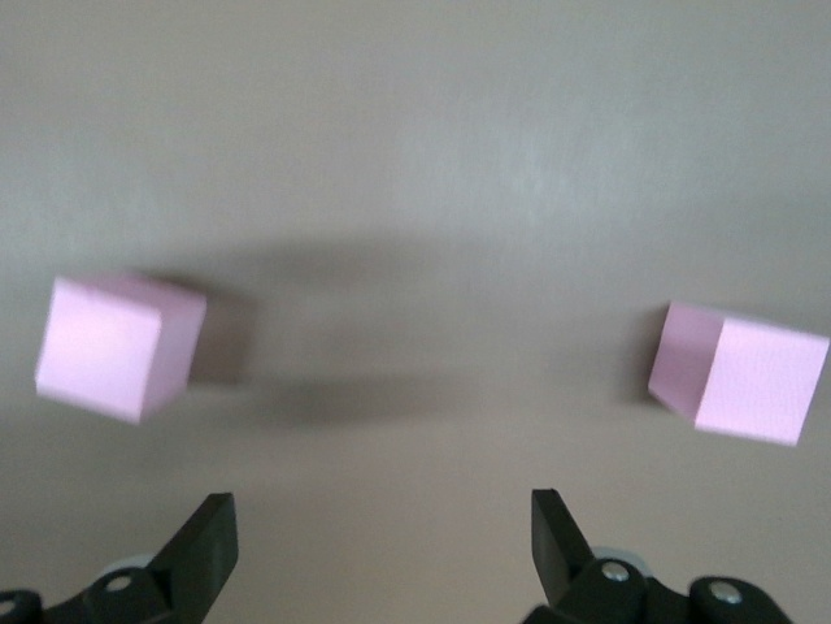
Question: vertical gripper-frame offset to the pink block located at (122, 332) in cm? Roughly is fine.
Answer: 4 cm up

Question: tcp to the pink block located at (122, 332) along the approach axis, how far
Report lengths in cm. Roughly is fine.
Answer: 11 cm

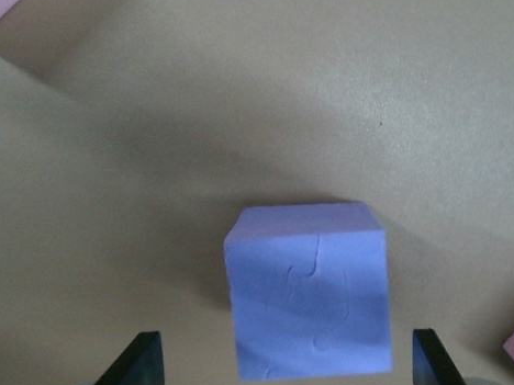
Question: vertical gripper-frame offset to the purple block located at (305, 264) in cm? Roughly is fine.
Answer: 3 cm up

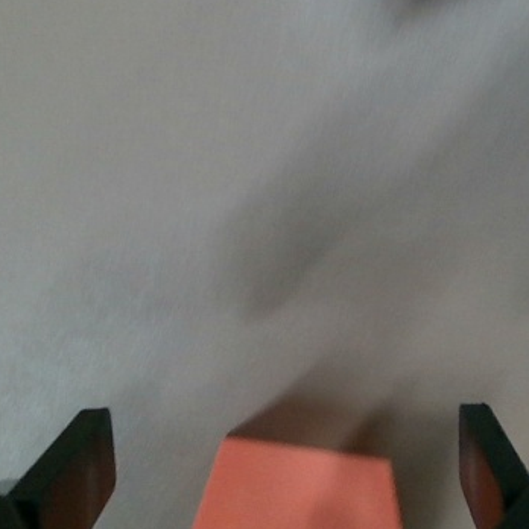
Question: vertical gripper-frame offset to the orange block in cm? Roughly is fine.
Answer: 3 cm down

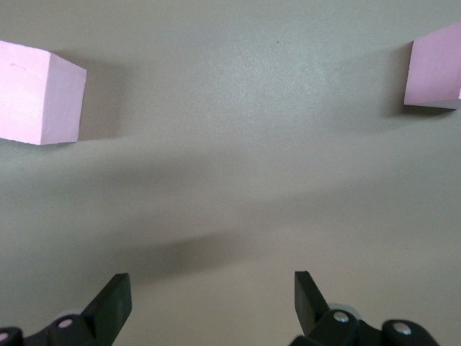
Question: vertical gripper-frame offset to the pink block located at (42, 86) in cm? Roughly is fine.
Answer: 12 cm up

